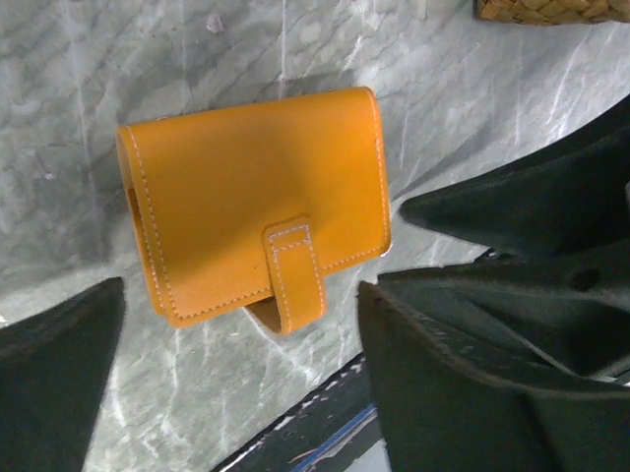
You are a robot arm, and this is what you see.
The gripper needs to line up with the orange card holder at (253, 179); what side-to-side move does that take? It's 5 millimeters right.
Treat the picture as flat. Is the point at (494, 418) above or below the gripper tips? The point at (494, 418) appears below the gripper tips in the picture.
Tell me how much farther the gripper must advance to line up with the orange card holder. 32 millimeters forward.
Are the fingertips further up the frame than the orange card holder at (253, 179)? No.
